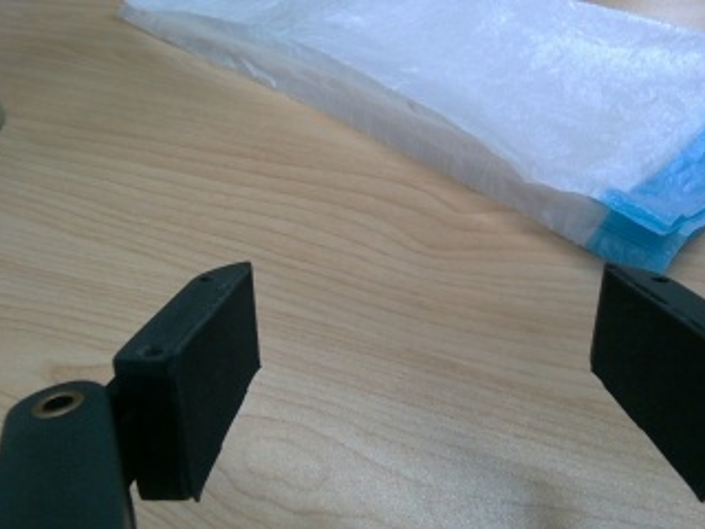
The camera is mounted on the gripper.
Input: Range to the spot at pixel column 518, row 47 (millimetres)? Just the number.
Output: 313
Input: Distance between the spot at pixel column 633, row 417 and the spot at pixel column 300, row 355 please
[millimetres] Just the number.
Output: 102
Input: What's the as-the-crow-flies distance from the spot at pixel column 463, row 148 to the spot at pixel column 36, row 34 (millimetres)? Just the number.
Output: 423
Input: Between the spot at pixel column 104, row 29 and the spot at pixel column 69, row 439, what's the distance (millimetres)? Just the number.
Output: 473
